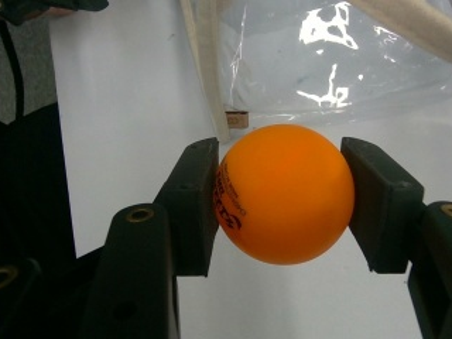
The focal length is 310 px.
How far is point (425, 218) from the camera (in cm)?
7.3
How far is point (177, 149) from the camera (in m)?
0.295
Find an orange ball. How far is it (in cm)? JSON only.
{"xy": [284, 185], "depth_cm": 8.4}
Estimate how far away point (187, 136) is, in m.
0.295
